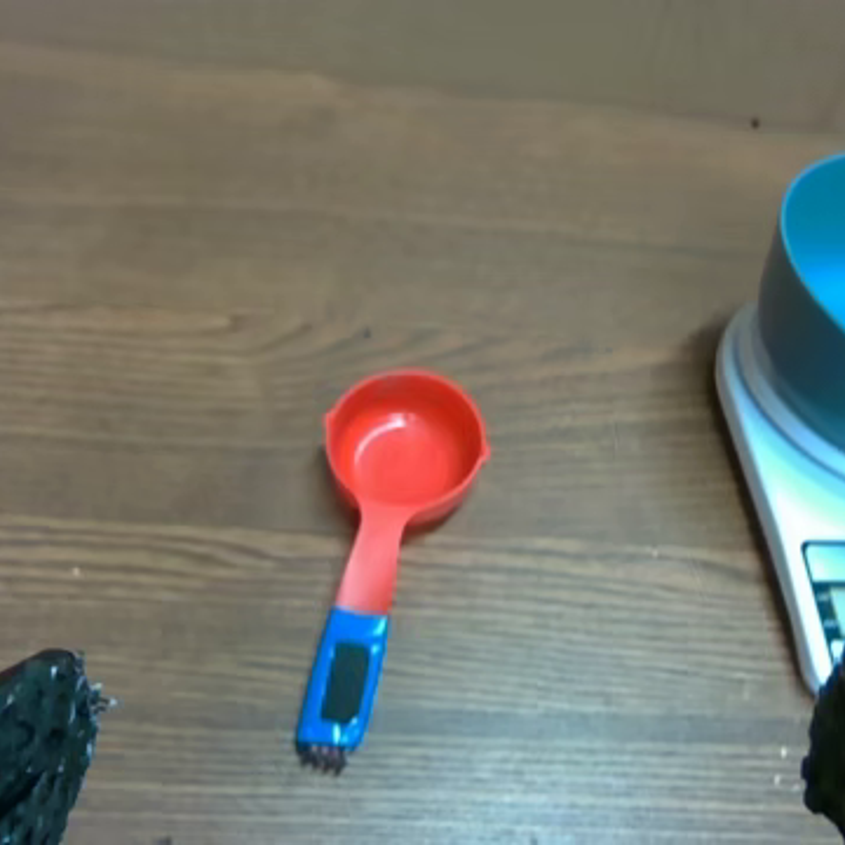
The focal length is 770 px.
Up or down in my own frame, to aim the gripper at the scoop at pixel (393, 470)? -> Down.
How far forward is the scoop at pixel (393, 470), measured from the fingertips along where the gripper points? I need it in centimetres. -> 21 cm.
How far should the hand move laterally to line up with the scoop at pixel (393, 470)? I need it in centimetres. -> Left 3 cm.
